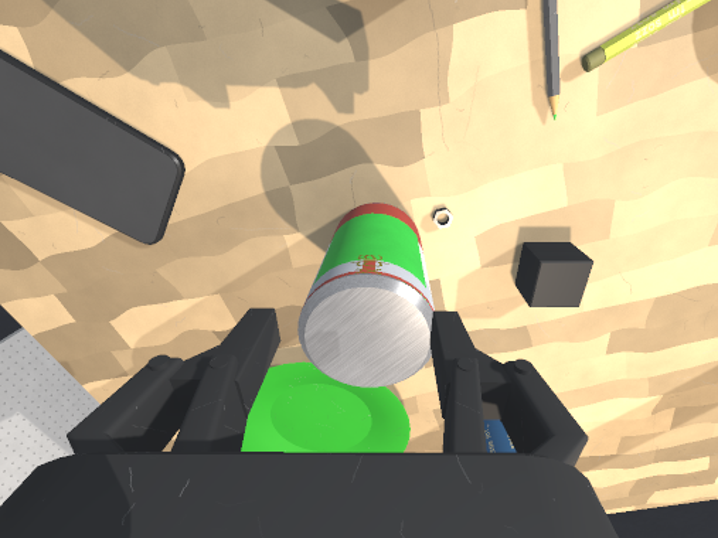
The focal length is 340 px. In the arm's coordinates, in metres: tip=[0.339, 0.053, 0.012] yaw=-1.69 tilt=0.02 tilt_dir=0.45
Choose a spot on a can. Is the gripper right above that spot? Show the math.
Can: at (370, 300)
Spot straight below the gripper: (361, 287)
Error right in the image ≈ 0.004 m
Error up in the image ≈ -0.007 m
Image right, in the arm's axes = (cos(yaw), sin(yaw)) = (cos(-1.69), sin(-1.69)) = (-0.119, -0.993)
Image up, in the arm's axes = (-sin(yaw), cos(yaw)) = (0.993, -0.119)
Move = error right * image right + error up * image up = 0.004 * (-0.119, -0.993) + (-0.007) * (0.993, -0.119) = (-0.007, -0.003) m
New position = tip + move = (0.339, 0.053) + (-0.007, -0.003) = (0.332, 0.050) m
Length of the move = sqrt((-0.007)^2 + (-0.003)^2) = 0.008 m
Lined up (within 0.02 m)? 0.008 < 0.02, so yes
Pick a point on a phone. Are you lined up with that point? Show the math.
Phone: at (84, 155)
Spot straight below the gripper: (361, 287)
Error right in the image ≈ -0.188 m
Error up in the image ≈ 0.031 m
Image right, in the arm's axes = (cos(yaw), sin(yaw)) = (cos(-1.69), sin(-1.69)) = (-0.119, -0.993)
Image up, in the arm's axes = (-sin(yaw), cos(yaw)) = (0.993, -0.119)
Move = error right * image right + error up * image up = -0.188 * (-0.119, -0.993) + 0.031 * (0.993, -0.119) = (0.053, 0.183) m
New position = tip + move = (0.339, 0.053) + (0.053, 0.183) = (0.392, 0.236) m
Length of the move = sqrt(0.053^2 + 0.183^2) = 0.191 m
Lined up (within 0.02 m)? 0.191 >= 0.02, so no
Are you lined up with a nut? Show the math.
Nut: at (442, 211)
Spot straight below the gripper: (361, 287)
Error right in the image ≈ 0.048 m
Error up in the image ≈ 0.000 m
Image right, in the arm's axes = (cos(yaw), sin(yaw)) = (cos(-1.69), sin(-1.69)) = (-0.119, -0.993)
Image up, in the arm's axes = (-sin(yaw), cos(yaw)) = (0.993, -0.119)
Move = error right * image right + error up * image up = 0.048 * (-0.119, -0.993) + 0.000 * (0.993, -0.119) = (-0.006, -0.048) m
New position = tip + move = (0.339, 0.053) + (-0.006, -0.048) = (0.333, 0.005) m
Length of the move = sqrt((-0.006)^2 + (-0.048)^2) = 0.048 m
Lined up (within 0.02 m)? 0.048 >= 0.02, so no
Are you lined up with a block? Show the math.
Block: at (553, 273)
Spot straight below the gripper: (361, 287)
Error right in the image ≈ 0.125 m
Error up in the image ≈ -0.033 m (measured in the arm's xy plane; from this camera angle, the point appears above the landing spot)
Image right, in the arm's axes = (cos(yaw), sin(yaw)) = (cos(-1.69), sin(-1.69)) = (-0.119, -0.993)
Image up, in the arm's axes = (-sin(yaw), cos(yaw)) = (0.993, -0.119)
Move = error right * image right + error up * image up = 0.125 * (-0.119, -0.993) + (-0.033) * (0.993, -0.119) = (-0.048, -0.120) m
New position = tip + move = (0.339, 0.053) + (-0.048, -0.120) = (0.291, -0.067) m
Length of the move = sqrt((-0.048)^2 + (-0.120)^2) = 0.129 m
Lined up (within 0.02 m)? 0.129 >= 0.02, so no
